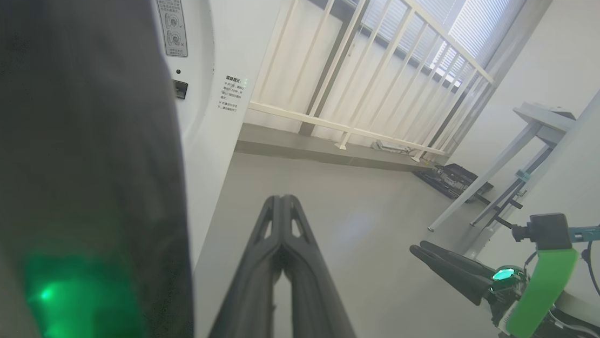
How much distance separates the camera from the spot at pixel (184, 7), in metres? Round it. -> 0.28m.
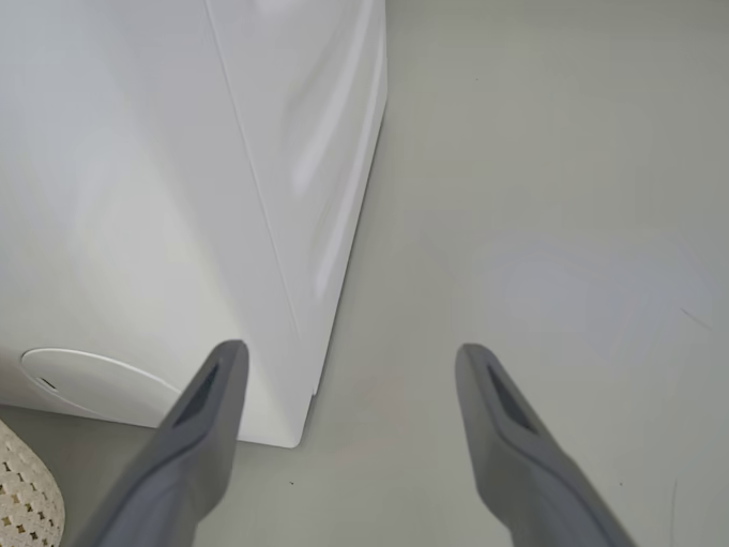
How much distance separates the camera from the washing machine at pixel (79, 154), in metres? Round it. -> 0.16m.
